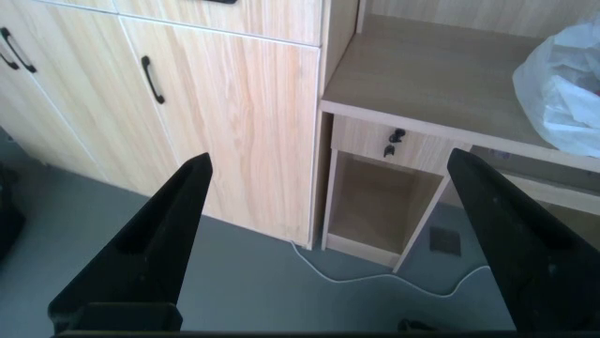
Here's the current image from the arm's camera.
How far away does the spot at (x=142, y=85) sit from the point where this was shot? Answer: Maybe 71.1 centimeters.
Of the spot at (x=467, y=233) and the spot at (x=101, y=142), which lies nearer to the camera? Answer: The spot at (x=101, y=142), I think.
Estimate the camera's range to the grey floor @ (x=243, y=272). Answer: Its depth is about 100.5 centimeters.
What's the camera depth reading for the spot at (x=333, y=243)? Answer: Estimated at 102.9 centimeters.
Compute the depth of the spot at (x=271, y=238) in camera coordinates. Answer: The depth is 108.7 centimeters.
